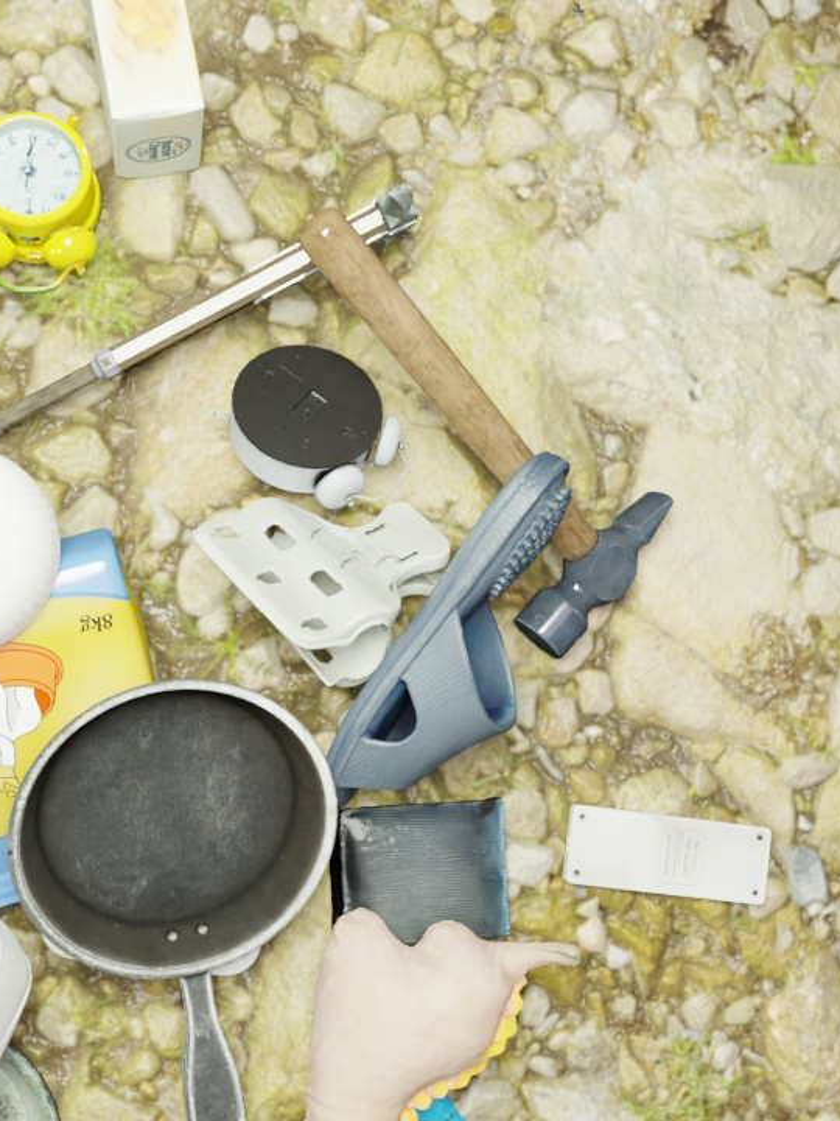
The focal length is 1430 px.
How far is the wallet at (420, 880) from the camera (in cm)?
90.5
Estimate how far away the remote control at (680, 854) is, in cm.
93.5
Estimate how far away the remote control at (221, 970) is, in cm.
88.6
